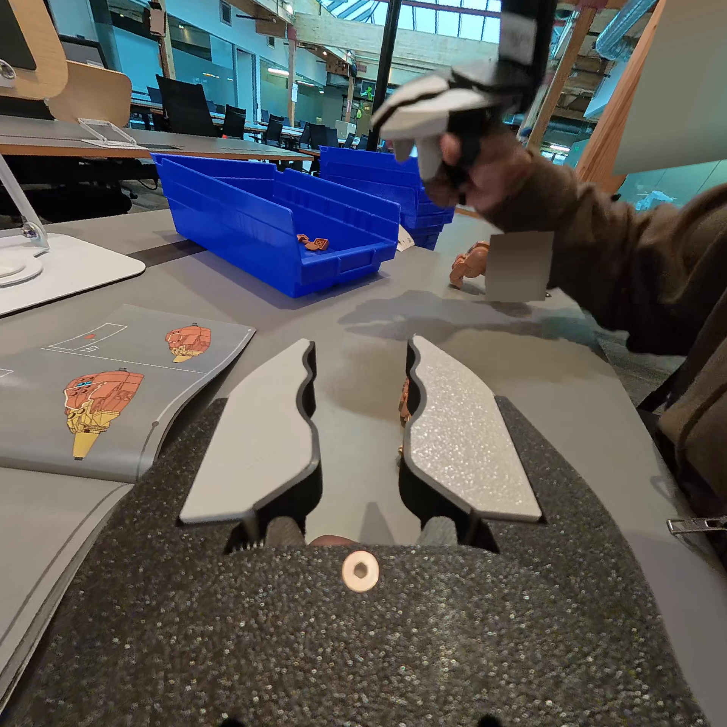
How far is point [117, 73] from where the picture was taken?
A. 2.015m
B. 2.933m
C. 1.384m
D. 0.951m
C
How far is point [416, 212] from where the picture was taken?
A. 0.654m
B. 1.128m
A
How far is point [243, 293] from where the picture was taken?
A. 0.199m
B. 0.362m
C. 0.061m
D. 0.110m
B
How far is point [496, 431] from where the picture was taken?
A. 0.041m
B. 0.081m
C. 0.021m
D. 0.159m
B
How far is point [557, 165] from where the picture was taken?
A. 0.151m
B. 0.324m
B
